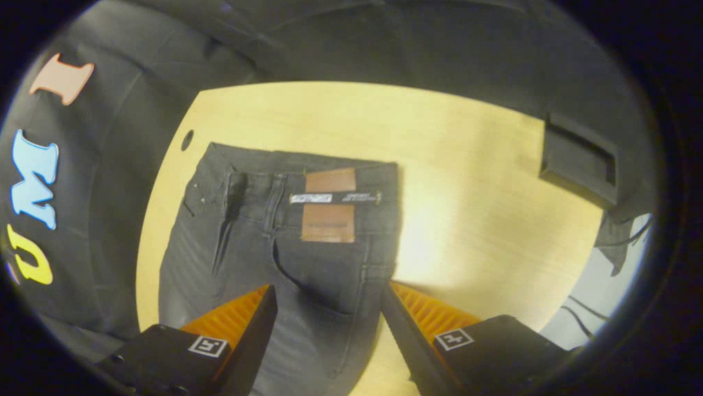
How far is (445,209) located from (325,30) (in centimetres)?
53.7

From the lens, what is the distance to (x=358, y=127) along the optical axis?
0.21m

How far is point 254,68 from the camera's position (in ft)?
2.16

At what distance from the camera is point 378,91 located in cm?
21.7

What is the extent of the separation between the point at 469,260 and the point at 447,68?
19.51 inches

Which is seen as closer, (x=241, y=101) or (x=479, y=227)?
(x=479, y=227)

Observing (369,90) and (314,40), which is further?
(314,40)

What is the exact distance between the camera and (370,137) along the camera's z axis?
206 millimetres

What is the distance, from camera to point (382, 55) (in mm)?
439

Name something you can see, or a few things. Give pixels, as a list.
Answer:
- waist [295,172]
- black box [577,159]

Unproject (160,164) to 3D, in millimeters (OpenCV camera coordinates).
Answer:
(-663, -133, 551)

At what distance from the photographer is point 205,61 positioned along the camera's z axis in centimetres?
52.2

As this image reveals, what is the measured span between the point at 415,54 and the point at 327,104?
350mm

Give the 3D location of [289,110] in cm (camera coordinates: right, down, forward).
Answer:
(-8.0, -13.3, 26.6)

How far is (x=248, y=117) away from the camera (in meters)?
0.30

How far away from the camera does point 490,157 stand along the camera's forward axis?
156 mm

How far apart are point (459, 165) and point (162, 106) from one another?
856 millimetres

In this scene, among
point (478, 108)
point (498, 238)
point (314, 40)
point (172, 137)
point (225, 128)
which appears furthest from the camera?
point (172, 137)
